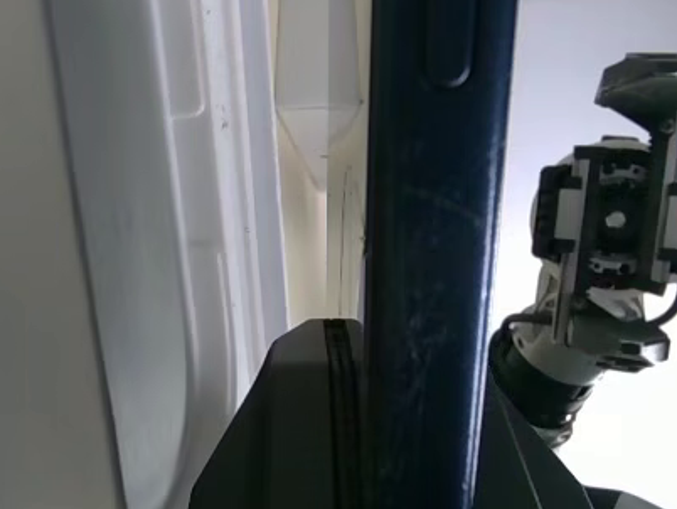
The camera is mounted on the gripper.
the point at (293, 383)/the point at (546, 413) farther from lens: the point at (546, 413)
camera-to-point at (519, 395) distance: 15 in
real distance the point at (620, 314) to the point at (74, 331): 8 in
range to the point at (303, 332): 3 in
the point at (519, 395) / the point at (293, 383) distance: 13 in
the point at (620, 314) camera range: 10 in
